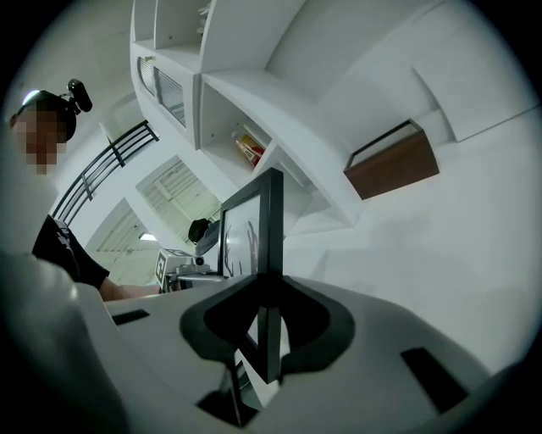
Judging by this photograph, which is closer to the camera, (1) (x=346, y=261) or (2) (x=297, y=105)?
(1) (x=346, y=261)

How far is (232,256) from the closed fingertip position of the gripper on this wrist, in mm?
61

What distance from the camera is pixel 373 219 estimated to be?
22.8cm

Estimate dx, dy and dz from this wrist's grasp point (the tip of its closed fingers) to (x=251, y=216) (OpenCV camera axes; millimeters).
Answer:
(-14, -51, 23)

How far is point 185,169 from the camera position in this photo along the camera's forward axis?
2.36 m

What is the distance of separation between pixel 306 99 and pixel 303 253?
0.45 m

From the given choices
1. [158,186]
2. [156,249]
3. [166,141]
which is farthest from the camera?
[156,249]

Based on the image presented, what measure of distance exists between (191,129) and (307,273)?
0.55m

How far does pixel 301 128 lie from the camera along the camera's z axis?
253mm

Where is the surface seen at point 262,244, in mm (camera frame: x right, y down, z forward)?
(-9, 26, 109)

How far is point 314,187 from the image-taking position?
21.44 inches

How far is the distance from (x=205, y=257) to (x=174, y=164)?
5.755 ft

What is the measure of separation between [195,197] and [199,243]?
10.409ft

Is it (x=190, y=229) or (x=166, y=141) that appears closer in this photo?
(x=190, y=229)

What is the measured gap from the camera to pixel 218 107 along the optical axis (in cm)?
31.0

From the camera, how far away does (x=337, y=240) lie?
0.893 feet

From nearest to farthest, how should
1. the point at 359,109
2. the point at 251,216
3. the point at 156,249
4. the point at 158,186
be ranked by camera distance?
the point at 251,216 < the point at 359,109 < the point at 158,186 < the point at 156,249

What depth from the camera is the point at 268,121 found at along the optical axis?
21.9 centimetres

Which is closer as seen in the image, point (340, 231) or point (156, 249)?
point (340, 231)

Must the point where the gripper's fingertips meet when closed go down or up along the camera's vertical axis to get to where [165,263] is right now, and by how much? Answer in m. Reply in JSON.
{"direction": "down", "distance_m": 0.035}

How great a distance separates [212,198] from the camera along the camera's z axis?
4.25 meters

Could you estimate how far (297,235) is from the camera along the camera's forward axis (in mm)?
444

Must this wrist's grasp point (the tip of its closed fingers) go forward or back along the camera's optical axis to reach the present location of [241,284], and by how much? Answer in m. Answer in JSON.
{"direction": "back", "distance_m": 0.018}

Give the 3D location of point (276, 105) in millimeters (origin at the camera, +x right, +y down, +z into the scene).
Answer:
(10, -247, 238)

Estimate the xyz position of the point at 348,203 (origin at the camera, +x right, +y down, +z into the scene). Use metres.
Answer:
(0.176, -0.026, 0.269)

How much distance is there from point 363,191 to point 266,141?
1.403ft

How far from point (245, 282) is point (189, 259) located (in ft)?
0.70
